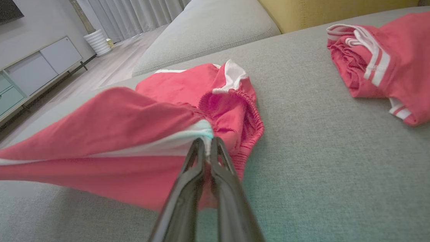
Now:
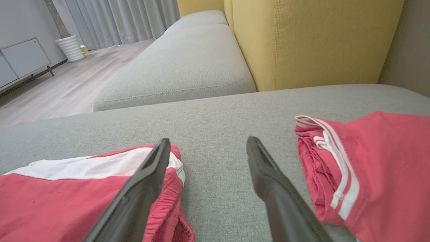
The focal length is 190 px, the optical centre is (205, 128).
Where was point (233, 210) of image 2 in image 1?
[274, 104]
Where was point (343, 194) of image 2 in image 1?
[375, 65]
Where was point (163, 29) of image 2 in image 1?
[181, 9]
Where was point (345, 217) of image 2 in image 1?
[378, 83]
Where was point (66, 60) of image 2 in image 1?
[95, 55]
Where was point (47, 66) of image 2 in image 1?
[81, 62]
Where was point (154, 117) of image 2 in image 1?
[191, 65]
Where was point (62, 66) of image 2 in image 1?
[93, 61]
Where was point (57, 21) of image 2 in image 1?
[83, 18]
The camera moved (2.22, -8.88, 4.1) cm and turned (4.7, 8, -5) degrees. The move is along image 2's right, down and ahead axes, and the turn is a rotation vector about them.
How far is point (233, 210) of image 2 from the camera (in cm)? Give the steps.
In image 1: (274, 104)
Lens distortion: small
Corrected for the turn = (274, 104) rotated by (-4.7, -8, 5) degrees = (246, 125)
Disparity in y = 125 - 210 = -85 px
Pixels from centre = 125 - 128 = -3 px
Depth = (focal length · move down - pixels from centre · move ahead) / disparity = (190 · (-8.88) - (-3) · 4.1) / (-85) = (-1687.2 - (-12.3)) / (-85) = -1674.9 / (-85) = 19.7 cm
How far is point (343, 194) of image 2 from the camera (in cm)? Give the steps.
In image 1: (375, 65)
Lens distortion: too large to triangulate
Estimated depth ≈ 16.1 cm
